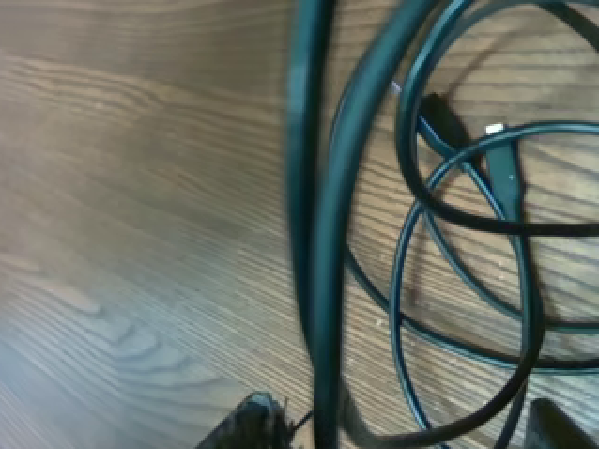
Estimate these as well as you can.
Which has the larger depth value, the point at <190, 145> or the point at <38, 372>? Answer in a sentence.
The point at <38, 372> lies farther out.
What is the distance between the point at <515, 139> and the point at <258, 419>, measured point to point? I need it in inches. Answer in a sentence.
It's about 7.0 inches.
Give the depth of the point at <515, 139> relative to the camera. I need it in inches. Answer in a sentence.
The point at <515, 139> sits about 8.9 inches away.
How far into the scene is the point at <8, 57>, counting from the camera? I need it in inches. Tell me briefly.
21.7 inches from the camera.
Depth-wise, the point at <154, 292> or the point at <258, 239>: which comes first? Tell me briefly.
Looks like the point at <258, 239>.
